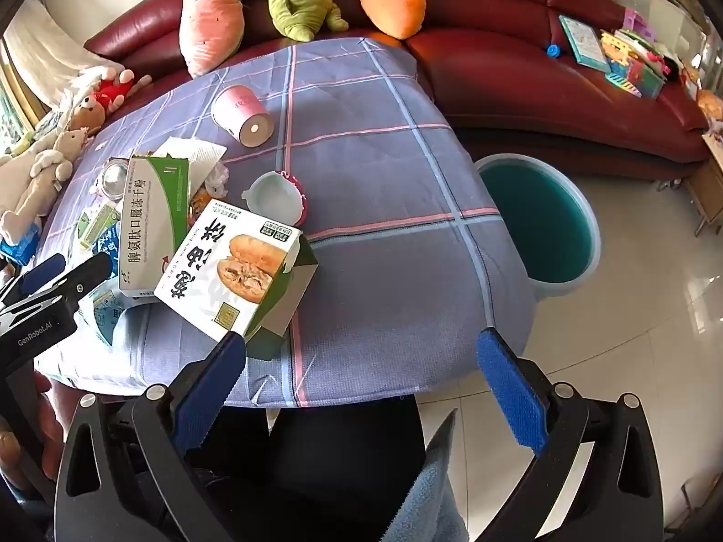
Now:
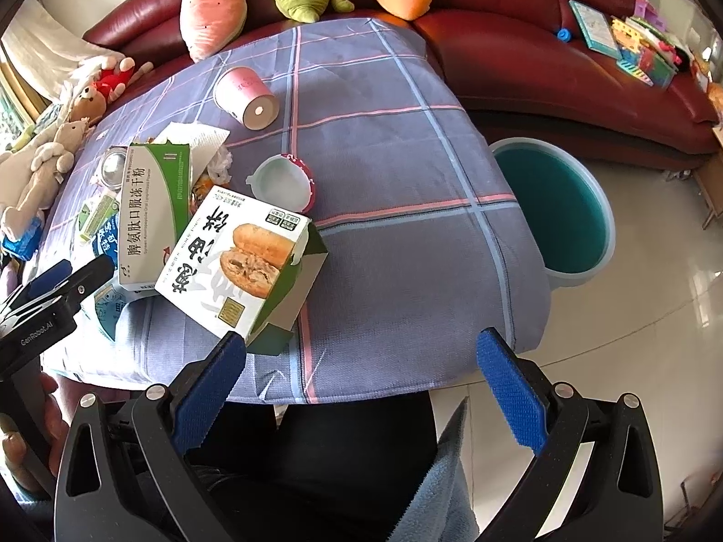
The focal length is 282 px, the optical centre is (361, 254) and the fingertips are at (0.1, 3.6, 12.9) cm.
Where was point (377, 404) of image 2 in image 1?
[363, 408]
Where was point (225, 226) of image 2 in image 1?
[222, 237]
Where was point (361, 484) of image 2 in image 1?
[350, 487]
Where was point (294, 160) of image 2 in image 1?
[287, 177]
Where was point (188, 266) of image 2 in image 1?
[187, 273]
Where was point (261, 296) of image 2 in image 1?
[255, 301]
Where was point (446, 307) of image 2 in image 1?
[432, 316]
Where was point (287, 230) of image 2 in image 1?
[279, 241]
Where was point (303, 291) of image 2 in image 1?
[295, 299]
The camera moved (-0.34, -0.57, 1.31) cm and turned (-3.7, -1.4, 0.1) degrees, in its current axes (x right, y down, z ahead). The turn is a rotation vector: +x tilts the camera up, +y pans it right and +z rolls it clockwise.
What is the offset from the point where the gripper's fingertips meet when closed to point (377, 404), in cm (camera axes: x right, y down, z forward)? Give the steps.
Match in image 1: (363, 408)
Lens distortion: too large to triangulate
Depth by eye ~ 24.0 cm
Right of the camera ~ 1.5 cm
Down from the camera ~ 14.2 cm
From the fingertips = (right, down, depth) - fingertips = (1.5, 14.2, 24.0) - (0.1, 3.6, 12.9) = (1.4, 10.6, 11.1) cm
Between the fingers? no
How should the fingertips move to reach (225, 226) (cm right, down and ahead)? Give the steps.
Match in image 1: (222, 237)
Lens distortion: small
Without the rotation = (222, 237) rotated by (3.7, 1.4, -0.1) degrees = (230, 219)
Parallax in y = 219 - 226 = -7 px, too small to triangulate
Depth by eye ~ 18.2 cm
Right of the camera ~ -9.6 cm
Down from the camera ~ -2.0 cm
From the fingertips = (right, down, depth) - fingertips = (-9.6, -2.0, 18.2) - (0.1, 3.6, 12.9) = (-9.7, -5.6, 5.3) cm
Between the fingers? no
